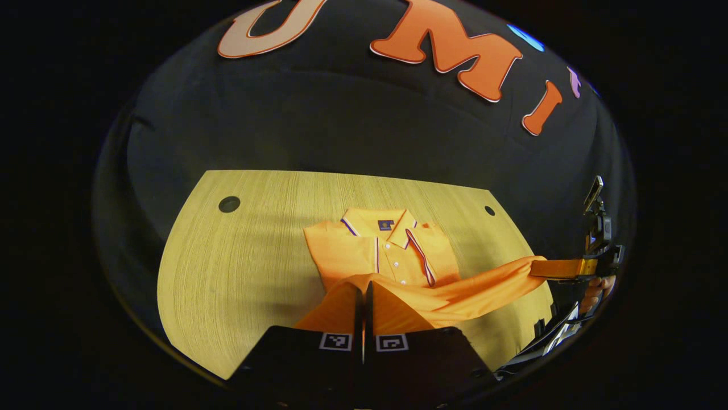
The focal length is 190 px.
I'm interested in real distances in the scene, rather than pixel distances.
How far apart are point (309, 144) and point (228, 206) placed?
27.3 centimetres

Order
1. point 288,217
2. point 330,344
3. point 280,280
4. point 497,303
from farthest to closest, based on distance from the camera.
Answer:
1. point 288,217
2. point 280,280
3. point 497,303
4. point 330,344

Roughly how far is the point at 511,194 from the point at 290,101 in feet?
2.675

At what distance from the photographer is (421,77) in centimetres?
28.7

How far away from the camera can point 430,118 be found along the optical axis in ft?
1.281

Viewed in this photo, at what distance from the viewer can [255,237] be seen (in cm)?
32.4

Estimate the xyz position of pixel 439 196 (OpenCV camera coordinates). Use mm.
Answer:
(254, -53, 579)

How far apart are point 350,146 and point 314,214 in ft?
0.720

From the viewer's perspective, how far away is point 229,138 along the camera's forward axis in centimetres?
34.1

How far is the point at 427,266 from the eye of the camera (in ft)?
1.146

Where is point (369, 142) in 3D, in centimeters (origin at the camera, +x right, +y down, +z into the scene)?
(1.5, -20.1, 44.4)

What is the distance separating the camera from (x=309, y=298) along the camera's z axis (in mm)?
265

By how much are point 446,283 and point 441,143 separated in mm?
423

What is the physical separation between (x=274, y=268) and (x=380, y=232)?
0.241 m

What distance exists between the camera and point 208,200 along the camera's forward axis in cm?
34.8

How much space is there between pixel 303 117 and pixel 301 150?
107 mm

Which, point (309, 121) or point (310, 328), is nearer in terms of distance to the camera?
point (310, 328)

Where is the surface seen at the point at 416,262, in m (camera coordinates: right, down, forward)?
(0.109, 0.126, 0.359)

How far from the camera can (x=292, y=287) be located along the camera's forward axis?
272 millimetres

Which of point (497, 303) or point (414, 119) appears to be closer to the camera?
point (497, 303)

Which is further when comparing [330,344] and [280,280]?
[280,280]

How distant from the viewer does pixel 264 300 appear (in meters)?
0.239

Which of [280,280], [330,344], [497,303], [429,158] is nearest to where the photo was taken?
[330,344]
